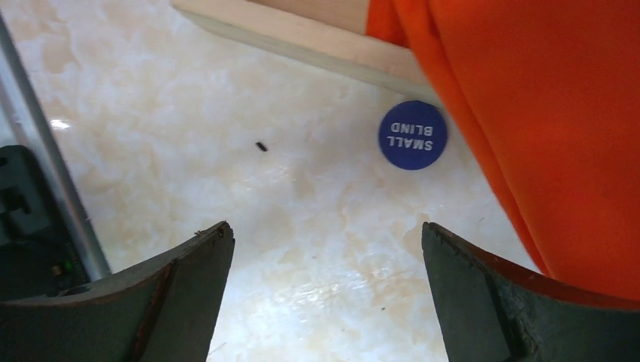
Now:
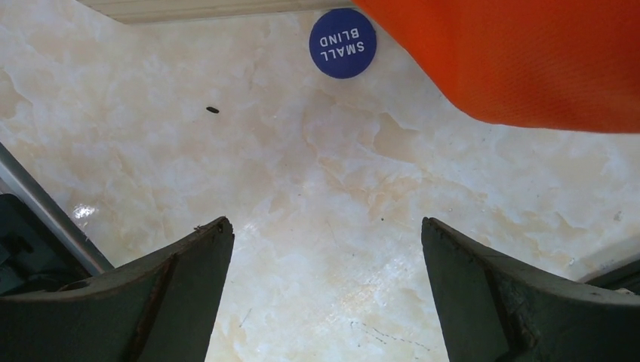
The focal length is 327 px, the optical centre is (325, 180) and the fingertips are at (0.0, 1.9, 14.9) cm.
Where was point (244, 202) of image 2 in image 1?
[257, 243]
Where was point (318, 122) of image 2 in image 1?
[358, 198]
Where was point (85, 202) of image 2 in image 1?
[100, 183]
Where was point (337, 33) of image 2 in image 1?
[412, 125]
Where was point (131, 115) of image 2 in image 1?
[178, 119]
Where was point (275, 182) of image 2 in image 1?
[295, 236]
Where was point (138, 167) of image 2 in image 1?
[165, 171]
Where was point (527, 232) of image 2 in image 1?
out of view
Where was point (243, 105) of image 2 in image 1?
[293, 153]
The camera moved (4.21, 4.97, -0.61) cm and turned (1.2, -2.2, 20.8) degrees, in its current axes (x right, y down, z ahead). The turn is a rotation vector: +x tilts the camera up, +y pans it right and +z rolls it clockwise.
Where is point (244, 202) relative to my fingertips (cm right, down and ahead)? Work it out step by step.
Same point in image 1: (257, 243)
Lens distortion: small
Without the rotation = (257, 243) rotated by (-1.2, 2.2, -20.8) degrees = (297, 267)
Shift in y = 267 - 202 = 65 px
Pixels from centre = 267 - 180 = 87 px
Depth = (focal length * move down - pixels from centre * move ahead) / shift = (327 * 4.97 - 87 * (-0.61)) / 65 = (1625.19 - (-53.07)) / 65 = 1678.26 / 65 = 25.8 cm
Right of the camera = (x - centre x) * depth / focal length = (244 - 325) * 25.8 / 327 = -6.4 cm
Down from the camera = (y - centre y) * depth / focal length = (202 - 180) * 25.8 / 327 = 1.7 cm
Offset = (right, down, depth) - fingertips = (-6.4, 1.7, 25.8) - (0.0, 1.9, 14.9) = (-6.4, -0.2, 10.9) cm
Would closing now pinch that exact spot? no
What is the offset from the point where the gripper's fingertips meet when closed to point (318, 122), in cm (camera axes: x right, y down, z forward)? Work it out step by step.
Same point in image 1: (358, 198)
Lens distortion: small
Without the rotation = (358, 198) rotated by (-1.2, 2.2, -20.8) degrees = (376, 190)
Shift in y = 190 - 122 = 68 px
Pixels from centre = 190 - 180 = 10 px
Depth = (focal length * move down - pixels from centre * move ahead) / shift = (327 * 4.97 - 10 * (-0.61)) / 68 = (1625.19 - (-6.1)) / 68 = 1631.29 / 68 = 24.0 cm
Right of the camera = (x - centre x) * depth / focal length = (318 - 325) * 24.0 / 327 = -0.5 cm
Down from the camera = (y - centre y) * depth / focal length = (122 - 180) * 24.0 / 327 = -4.3 cm
Offset = (right, down, depth) - fingertips = (-0.5, -4.3, 24.0) - (0.0, 1.9, 14.9) = (-0.5, -6.2, 9.1) cm
Would closing now pinch that exact spot? no
